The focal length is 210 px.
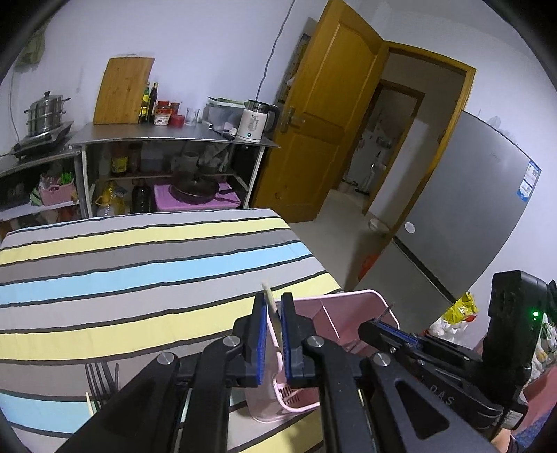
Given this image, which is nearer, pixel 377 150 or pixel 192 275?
pixel 192 275

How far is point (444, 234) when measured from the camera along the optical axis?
2.495ft

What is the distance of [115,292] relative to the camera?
0.255 metres

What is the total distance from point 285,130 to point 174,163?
76.3cm

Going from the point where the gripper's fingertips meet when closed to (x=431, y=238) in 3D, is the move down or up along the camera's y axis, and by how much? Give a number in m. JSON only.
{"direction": "up", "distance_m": 0.057}

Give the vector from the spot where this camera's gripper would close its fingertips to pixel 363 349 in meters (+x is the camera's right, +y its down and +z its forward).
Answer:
(0.099, 0.085, 0.076)

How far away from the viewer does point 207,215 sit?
484mm

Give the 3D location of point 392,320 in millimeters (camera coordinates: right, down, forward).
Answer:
(133, 87, 207)

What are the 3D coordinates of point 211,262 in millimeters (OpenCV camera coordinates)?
(-117, 35, 375)

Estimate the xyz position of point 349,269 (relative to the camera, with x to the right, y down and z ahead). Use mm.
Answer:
(627, 222, 1742)

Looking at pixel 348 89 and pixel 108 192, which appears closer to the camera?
pixel 108 192

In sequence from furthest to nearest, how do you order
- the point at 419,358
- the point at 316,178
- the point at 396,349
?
1. the point at 316,178
2. the point at 396,349
3. the point at 419,358

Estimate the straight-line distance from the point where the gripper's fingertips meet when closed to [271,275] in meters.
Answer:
0.271

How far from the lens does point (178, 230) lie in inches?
16.20

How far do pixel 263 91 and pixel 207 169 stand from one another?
745 millimetres

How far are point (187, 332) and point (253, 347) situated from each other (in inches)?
9.03

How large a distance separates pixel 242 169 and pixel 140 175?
714mm

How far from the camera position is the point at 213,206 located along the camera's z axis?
1233 mm

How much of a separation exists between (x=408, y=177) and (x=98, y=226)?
2971 mm

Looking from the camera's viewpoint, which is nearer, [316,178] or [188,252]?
[188,252]

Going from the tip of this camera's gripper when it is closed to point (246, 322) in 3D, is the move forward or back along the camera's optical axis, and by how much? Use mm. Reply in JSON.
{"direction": "back", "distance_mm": 38}

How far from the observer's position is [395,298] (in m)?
0.999

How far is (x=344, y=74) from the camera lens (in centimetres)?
113.6

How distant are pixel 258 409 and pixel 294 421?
6.4 cm

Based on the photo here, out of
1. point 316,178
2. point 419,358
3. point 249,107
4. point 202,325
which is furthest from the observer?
point 316,178

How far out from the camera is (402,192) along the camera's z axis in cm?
239.8

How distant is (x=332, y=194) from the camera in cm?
305.8
